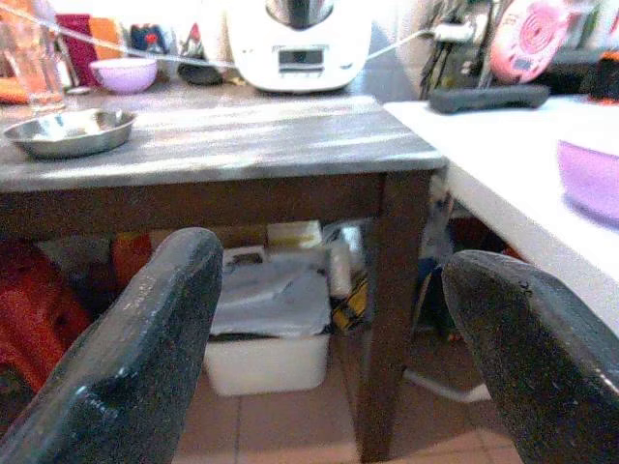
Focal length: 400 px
* **distance camera to the surface at <524, 49>:** 28.7 in
* **measured depth of the surface at <416, 246>:** 22.4 in
* **the surface at <244, 71> depth estimate:** 31.8 in
* **the surface at <33, 109> camera distance:** 28.7 in
* **closest between the surface at <182, 383> and the surface at <505, 188>:** The surface at <182, 383>
* **Euclidean the surface at <244, 71>–the surface at <505, 188>:** 23.8 in
